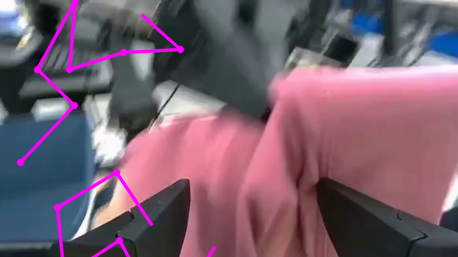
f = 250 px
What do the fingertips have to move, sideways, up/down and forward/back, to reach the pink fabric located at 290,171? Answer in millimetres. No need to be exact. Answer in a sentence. The fingertips will meet the pink fabric located at 290,171 after a gripper-frame move of 13 millimetres to the right, 12 millimetres up and 10 millimetres back.
